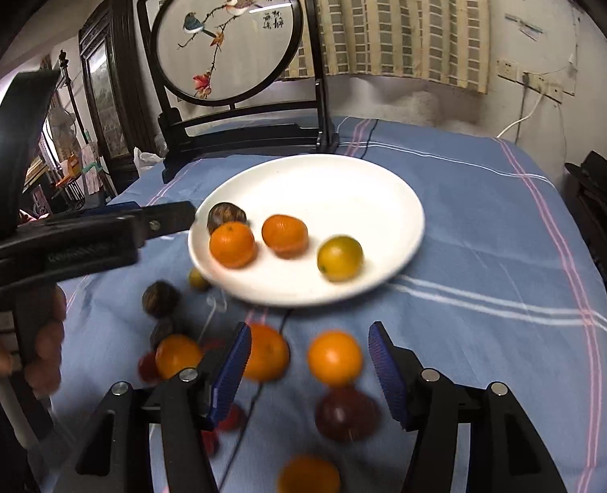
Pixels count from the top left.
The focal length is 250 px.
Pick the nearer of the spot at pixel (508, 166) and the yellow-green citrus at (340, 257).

That would be the yellow-green citrus at (340, 257).

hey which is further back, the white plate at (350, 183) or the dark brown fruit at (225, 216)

Looks like the white plate.

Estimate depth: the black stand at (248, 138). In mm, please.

Depth: 437 mm.

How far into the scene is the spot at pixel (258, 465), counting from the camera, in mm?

The depth is 117 mm.

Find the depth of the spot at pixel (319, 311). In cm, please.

Maybe 20.5 cm.

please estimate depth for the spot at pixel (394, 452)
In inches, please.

Maybe 4.5 in.

